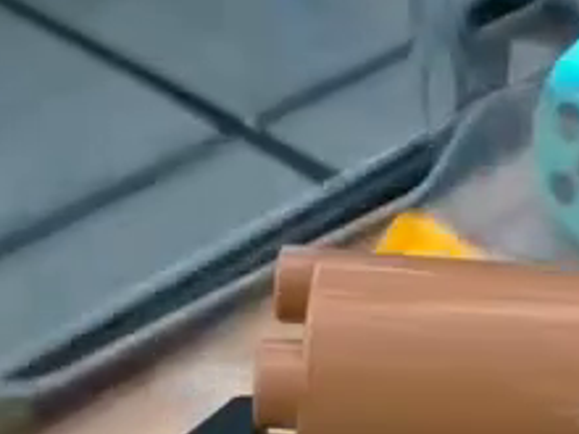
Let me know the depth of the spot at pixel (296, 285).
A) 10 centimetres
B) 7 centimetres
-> A
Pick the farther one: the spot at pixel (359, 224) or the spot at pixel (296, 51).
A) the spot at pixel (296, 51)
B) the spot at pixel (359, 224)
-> A
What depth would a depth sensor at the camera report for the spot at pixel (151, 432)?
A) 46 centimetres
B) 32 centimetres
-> B
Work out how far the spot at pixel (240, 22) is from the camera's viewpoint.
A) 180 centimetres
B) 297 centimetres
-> B
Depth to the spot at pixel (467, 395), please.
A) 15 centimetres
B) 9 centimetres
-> B
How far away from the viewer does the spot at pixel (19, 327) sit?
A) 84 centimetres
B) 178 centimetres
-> B
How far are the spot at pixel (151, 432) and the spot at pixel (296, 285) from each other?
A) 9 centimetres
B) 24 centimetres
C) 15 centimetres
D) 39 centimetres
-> B
